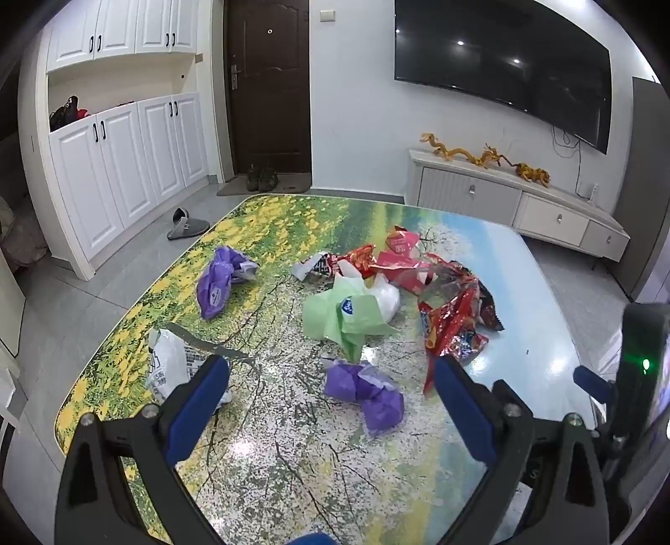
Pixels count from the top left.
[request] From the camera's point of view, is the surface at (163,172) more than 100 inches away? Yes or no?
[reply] no
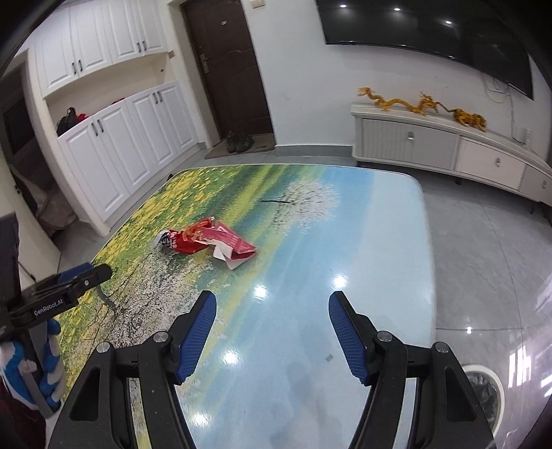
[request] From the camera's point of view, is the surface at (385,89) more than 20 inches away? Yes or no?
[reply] yes
